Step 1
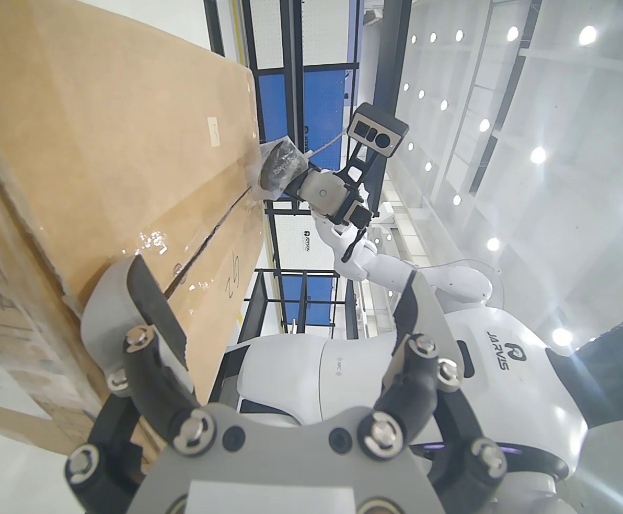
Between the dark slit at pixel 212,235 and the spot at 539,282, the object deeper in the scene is the spot at 539,282.
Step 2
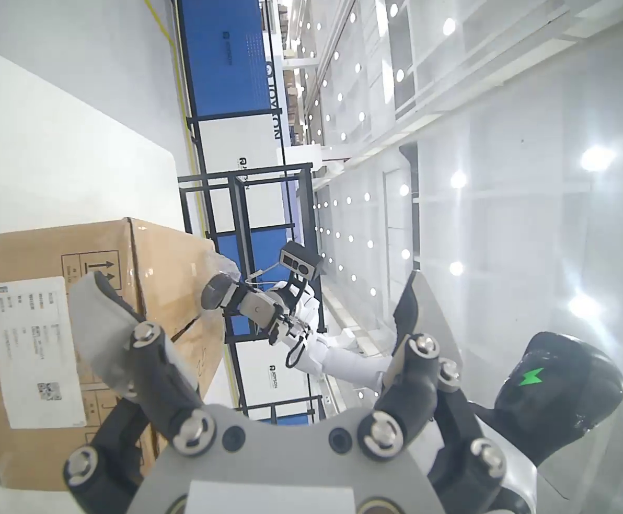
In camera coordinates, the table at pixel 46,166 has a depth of 27.0 cm.
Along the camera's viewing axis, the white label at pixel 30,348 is 17.3 cm out.
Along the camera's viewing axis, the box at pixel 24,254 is 17.4 cm out.
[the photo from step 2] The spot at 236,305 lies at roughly 37.6 cm from the camera.
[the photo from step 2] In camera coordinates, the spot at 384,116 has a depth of 499.8 cm.
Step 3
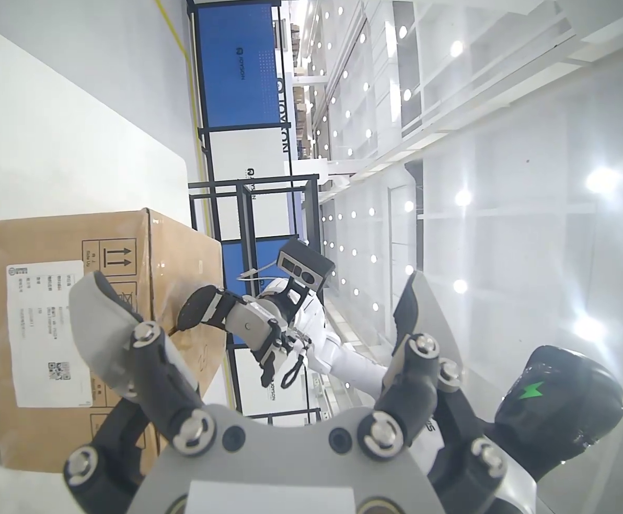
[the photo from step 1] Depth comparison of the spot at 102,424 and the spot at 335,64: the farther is the spot at 335,64.
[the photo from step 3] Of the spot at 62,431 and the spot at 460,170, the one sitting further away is the spot at 460,170.
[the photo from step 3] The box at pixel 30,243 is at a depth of 18.8 cm.
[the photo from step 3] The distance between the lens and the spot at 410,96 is 469.7 cm.
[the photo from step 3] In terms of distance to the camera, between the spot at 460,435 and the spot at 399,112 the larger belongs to the spot at 399,112.
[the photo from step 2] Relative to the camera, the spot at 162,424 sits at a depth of 5.7 cm.
